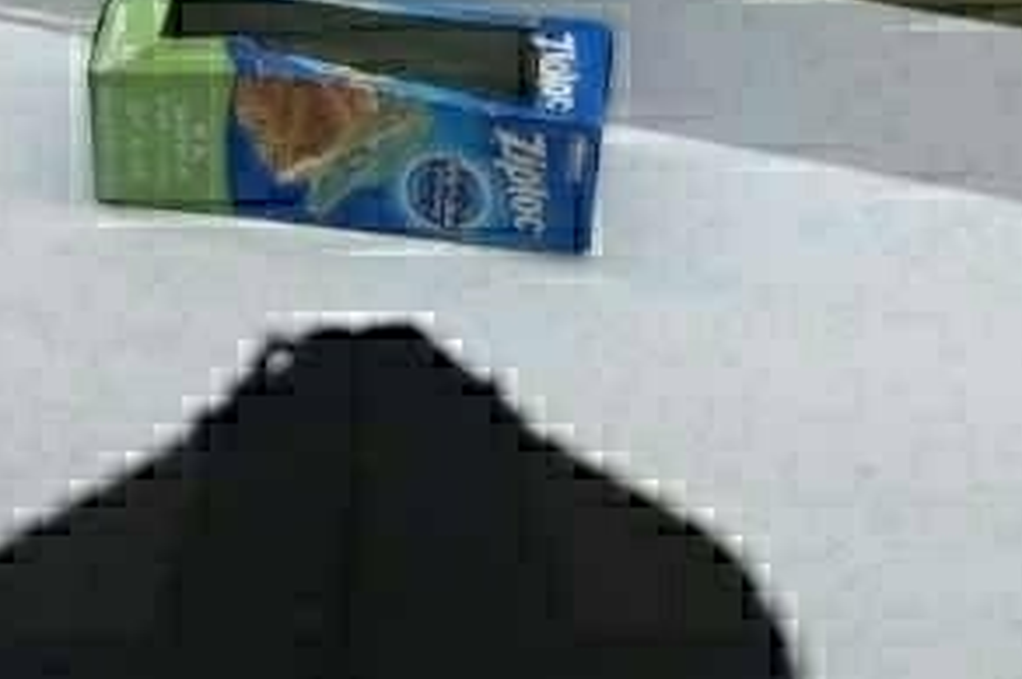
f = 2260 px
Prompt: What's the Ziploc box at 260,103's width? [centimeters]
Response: 7.5cm

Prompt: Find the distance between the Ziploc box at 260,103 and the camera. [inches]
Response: 29.3in

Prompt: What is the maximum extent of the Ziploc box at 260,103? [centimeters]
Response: 16.8cm

